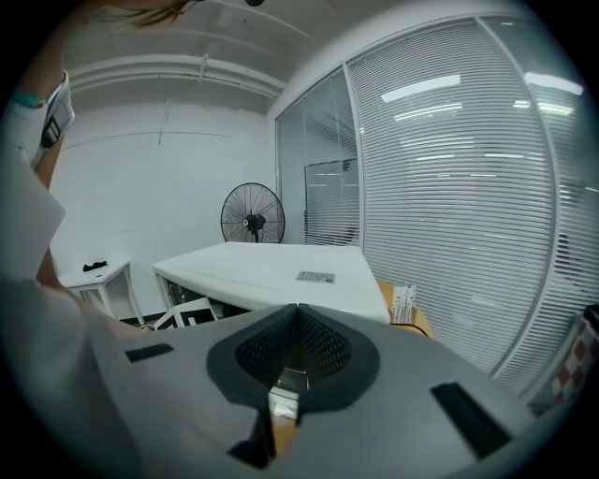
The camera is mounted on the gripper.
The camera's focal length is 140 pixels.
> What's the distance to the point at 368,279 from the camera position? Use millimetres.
Roughly 173 millimetres.
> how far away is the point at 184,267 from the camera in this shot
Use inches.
Roughly 8.6 inches.
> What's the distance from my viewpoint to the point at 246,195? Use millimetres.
1346 millimetres from the camera.
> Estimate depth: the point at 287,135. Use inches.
57.8 inches, roughly.
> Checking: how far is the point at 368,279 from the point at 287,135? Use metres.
About 1.810 metres.
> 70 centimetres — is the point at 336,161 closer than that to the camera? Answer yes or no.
no
